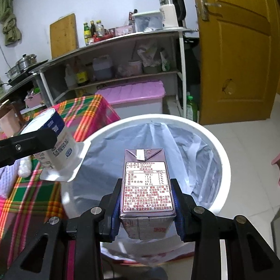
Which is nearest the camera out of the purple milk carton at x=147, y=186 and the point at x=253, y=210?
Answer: Of the purple milk carton at x=147, y=186 and the point at x=253, y=210, nearest the camera position is the purple milk carton at x=147, y=186.
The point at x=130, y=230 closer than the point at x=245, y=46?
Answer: Yes.
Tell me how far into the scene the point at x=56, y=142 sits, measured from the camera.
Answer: From the viewpoint of this photo, the point at x=56, y=142 is 4.4 inches away.
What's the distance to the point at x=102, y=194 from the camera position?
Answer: The depth at the point at x=102, y=194 is 9.8 inches.
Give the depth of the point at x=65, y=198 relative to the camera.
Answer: The depth of the point at x=65, y=198 is 6.3 inches.
